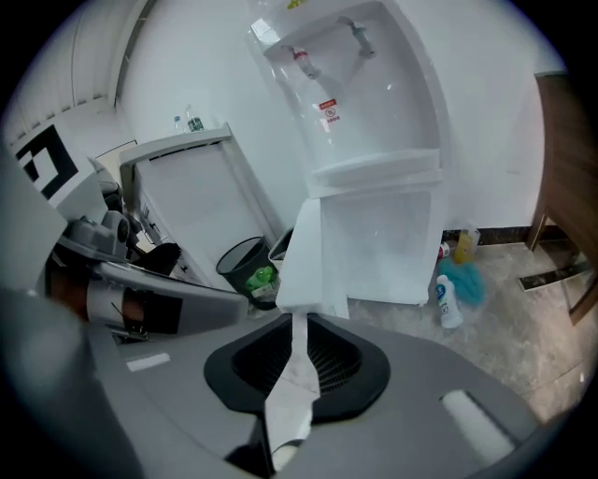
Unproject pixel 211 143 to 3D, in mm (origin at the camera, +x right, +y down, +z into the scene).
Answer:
(-402, -446, 507)

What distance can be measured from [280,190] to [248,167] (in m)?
0.20

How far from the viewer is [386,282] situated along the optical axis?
390 mm

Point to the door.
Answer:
(313, 253)

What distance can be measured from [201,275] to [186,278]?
227 millimetres

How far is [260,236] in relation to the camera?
785mm

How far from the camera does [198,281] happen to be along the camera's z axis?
54.0 cm

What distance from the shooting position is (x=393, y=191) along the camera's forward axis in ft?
0.80

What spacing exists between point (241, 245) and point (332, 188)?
1.816ft

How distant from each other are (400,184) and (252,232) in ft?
2.26

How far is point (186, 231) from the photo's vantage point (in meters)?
0.44

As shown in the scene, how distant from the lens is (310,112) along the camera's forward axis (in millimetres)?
220

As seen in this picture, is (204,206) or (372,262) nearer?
(372,262)

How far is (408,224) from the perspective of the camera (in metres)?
0.28

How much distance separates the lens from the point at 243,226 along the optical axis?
2.260 feet

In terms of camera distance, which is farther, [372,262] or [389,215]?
[372,262]

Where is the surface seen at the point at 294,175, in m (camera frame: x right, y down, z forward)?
(-0.020, -0.273, 0.555)

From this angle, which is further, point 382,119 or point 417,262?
point 417,262
